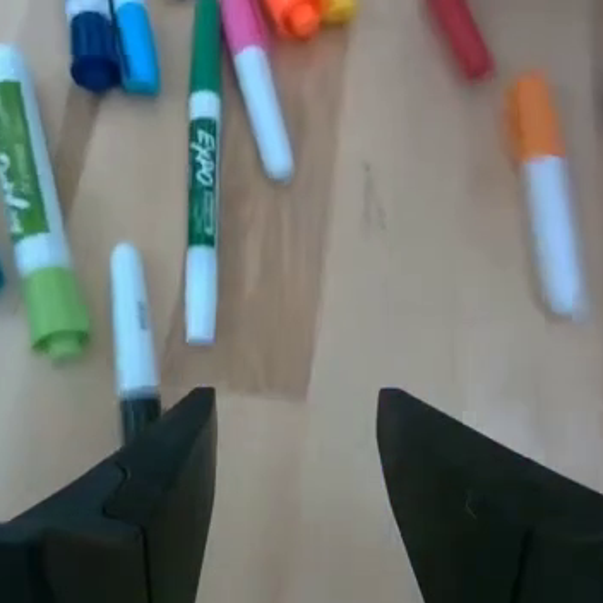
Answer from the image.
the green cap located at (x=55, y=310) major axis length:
0.028 metres
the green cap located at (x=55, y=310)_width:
0.016 metres
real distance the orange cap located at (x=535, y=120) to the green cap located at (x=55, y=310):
0.165 metres
